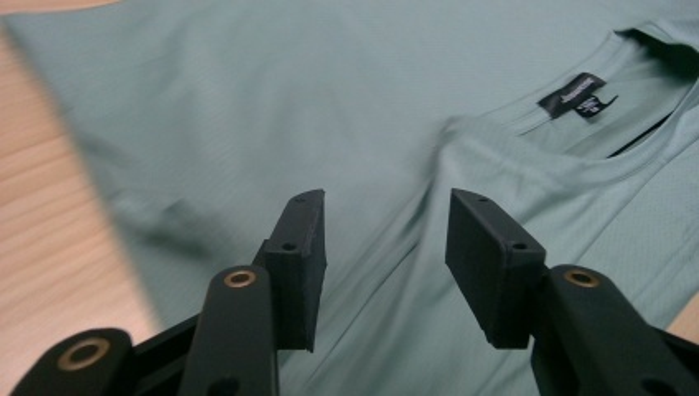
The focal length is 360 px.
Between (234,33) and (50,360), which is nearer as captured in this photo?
(50,360)

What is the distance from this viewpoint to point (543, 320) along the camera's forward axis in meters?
0.069

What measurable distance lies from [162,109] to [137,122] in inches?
0.51

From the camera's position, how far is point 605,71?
242 mm

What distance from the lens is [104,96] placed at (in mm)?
172

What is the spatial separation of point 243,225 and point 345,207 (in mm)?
46

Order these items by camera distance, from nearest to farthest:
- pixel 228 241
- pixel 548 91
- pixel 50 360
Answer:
pixel 50 360
pixel 228 241
pixel 548 91

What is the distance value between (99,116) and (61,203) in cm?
4.5

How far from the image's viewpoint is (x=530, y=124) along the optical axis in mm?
208

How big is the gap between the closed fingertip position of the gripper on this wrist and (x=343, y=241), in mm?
49

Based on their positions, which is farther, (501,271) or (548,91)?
(548,91)

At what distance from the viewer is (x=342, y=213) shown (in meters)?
0.164

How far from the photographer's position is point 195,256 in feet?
0.474

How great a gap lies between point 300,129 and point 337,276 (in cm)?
7.7

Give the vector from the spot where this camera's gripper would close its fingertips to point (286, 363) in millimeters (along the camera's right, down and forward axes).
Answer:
(-33, 54, 18)

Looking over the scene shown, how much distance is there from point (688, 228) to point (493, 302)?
0.192 metres

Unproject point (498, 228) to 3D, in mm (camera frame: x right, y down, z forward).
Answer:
(34, 7, 80)

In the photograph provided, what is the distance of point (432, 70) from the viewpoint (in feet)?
0.705

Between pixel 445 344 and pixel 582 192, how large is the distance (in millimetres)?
116

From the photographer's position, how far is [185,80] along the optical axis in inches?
7.21

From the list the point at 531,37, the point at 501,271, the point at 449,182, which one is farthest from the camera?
the point at 531,37

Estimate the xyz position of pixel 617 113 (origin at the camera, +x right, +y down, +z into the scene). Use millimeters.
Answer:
(171, -54, 225)

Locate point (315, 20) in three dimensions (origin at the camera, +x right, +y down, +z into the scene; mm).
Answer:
(-20, -108, 217)

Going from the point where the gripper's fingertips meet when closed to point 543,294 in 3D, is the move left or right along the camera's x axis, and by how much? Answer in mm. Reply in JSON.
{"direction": "right", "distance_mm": 27}

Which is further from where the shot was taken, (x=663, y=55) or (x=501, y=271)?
(x=663, y=55)

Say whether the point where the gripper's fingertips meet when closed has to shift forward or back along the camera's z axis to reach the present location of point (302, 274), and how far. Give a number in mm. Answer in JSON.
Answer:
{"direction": "back", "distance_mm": 40}

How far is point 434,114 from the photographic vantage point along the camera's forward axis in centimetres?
19.9
